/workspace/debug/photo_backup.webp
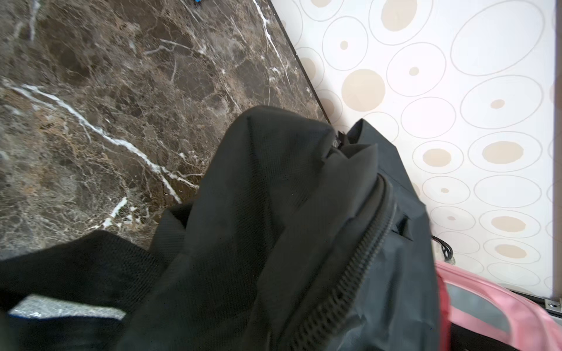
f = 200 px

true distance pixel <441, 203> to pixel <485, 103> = 31.0 centimetres
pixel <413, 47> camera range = 39.4 centimetres
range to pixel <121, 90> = 26.1 centimetres
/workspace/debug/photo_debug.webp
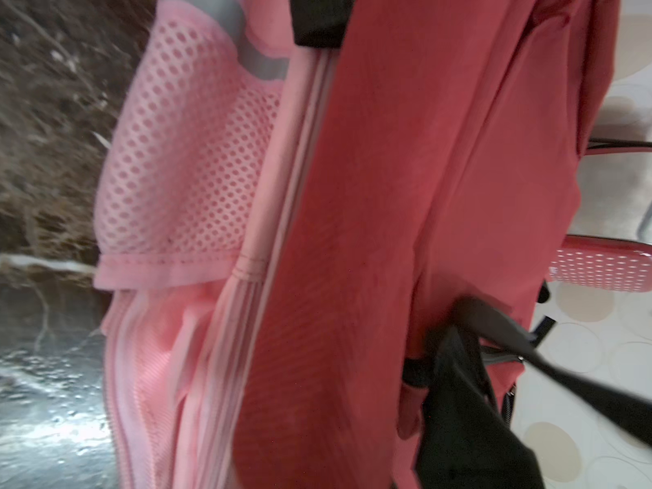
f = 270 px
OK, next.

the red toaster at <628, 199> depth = 39.6 centimetres
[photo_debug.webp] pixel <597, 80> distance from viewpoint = 15.3 centimetres
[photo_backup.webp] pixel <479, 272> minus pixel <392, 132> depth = 15.0 centimetres
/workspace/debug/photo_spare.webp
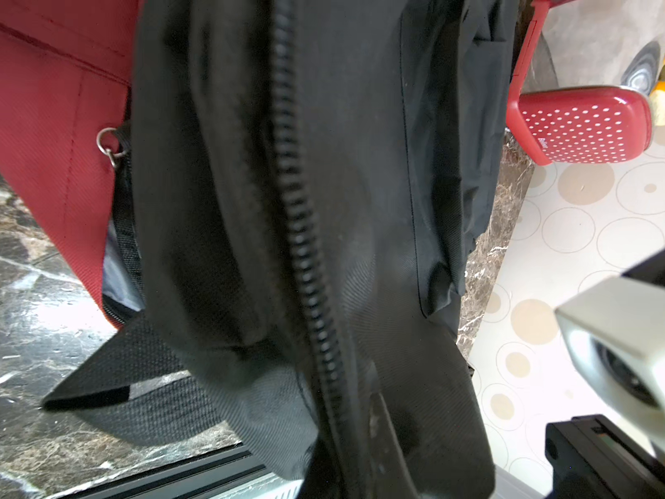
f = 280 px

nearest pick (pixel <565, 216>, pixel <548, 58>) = pixel <548, 58>
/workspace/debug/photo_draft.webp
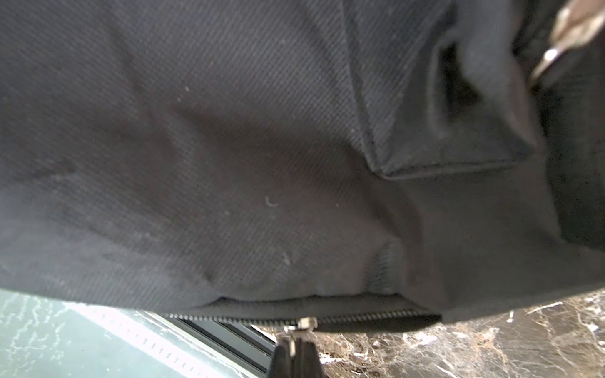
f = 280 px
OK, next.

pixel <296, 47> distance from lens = 7.3 centimetres
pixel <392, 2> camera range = 6.8 centimetres
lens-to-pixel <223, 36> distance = 7.1 centimetres
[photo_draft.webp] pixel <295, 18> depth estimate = 7.1 centimetres
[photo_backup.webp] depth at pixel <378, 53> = 43.1 centimetres
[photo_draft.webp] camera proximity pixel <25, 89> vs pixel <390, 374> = pixel <25, 89>
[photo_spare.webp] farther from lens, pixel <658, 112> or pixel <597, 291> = pixel <658, 112>
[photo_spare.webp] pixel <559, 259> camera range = 64.7 centimetres
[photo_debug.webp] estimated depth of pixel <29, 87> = 9.6 centimetres
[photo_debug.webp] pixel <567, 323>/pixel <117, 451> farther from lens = pixel <567, 323>
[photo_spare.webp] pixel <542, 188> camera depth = 69.3 centimetres
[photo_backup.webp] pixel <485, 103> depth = 39.2 centimetres
